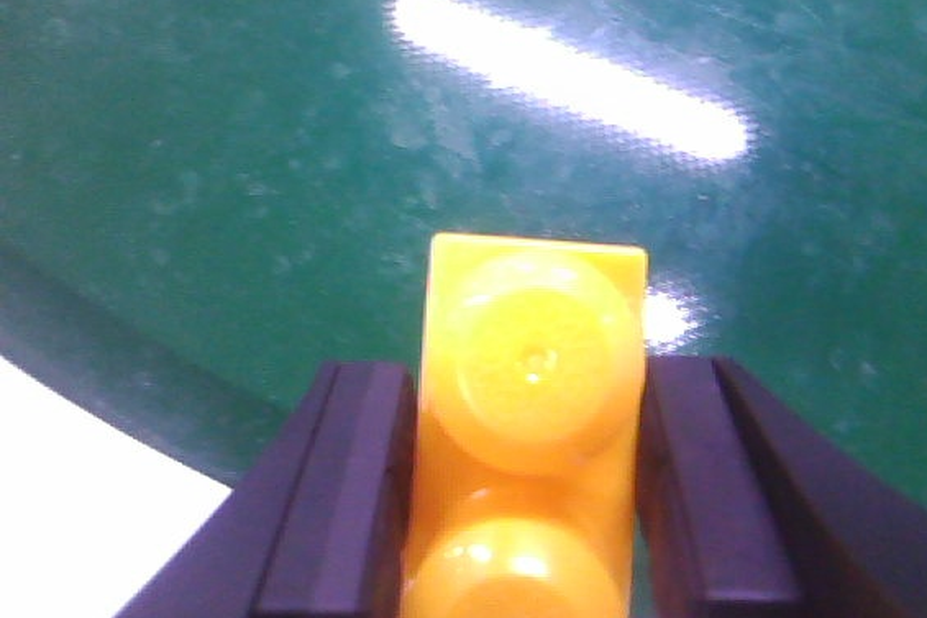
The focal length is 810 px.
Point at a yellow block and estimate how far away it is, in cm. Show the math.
Position in the image: (534, 356)
Opposite edges: (418, 427), (633, 441)
Size in pixels = √((633 − 418)² + (441 − 427)²) = 215 px
Physical size ≈ 2.9 cm
Distance from the camera = focal length × physical size / size in pixels = 810 × 2.9 / 215 = 10.9 cm
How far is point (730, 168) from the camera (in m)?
0.364
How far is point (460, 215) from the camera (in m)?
0.339
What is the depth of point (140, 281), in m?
0.311
